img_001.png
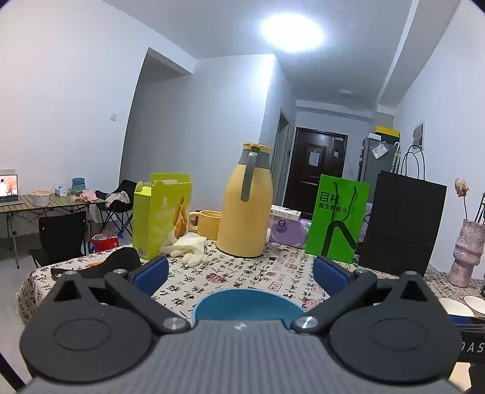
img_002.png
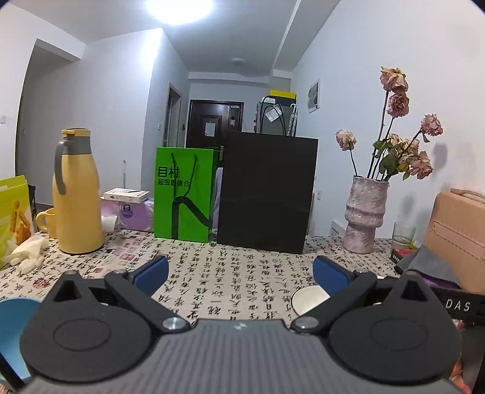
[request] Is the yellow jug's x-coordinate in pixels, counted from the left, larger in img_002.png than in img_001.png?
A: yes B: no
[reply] B
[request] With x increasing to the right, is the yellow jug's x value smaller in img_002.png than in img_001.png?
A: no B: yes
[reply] B
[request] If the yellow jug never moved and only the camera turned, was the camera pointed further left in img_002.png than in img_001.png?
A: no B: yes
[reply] A
